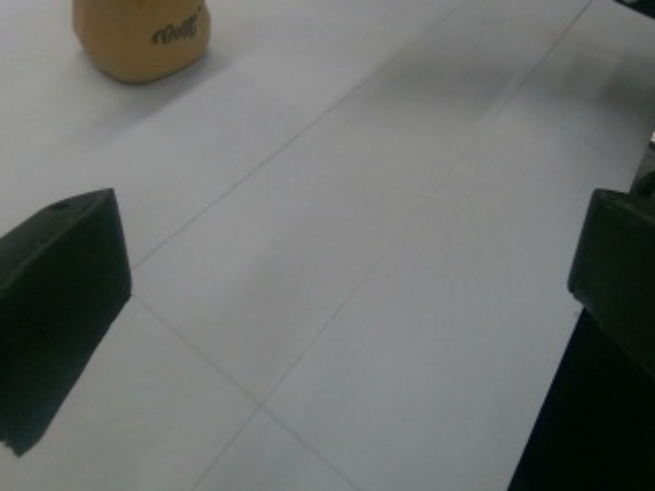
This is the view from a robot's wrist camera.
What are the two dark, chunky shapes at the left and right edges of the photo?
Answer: They look like the fingers of the gripper that carries the camera.
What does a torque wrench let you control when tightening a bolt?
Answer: How much twisting force is applied
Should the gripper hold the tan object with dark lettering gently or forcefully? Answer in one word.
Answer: Gently
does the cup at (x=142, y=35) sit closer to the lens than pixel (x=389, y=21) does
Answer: Yes.
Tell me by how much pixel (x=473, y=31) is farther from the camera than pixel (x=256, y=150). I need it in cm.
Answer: 12.1
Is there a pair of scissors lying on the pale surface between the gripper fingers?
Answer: No, there are no scissors there.
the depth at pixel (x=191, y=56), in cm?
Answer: 29.4
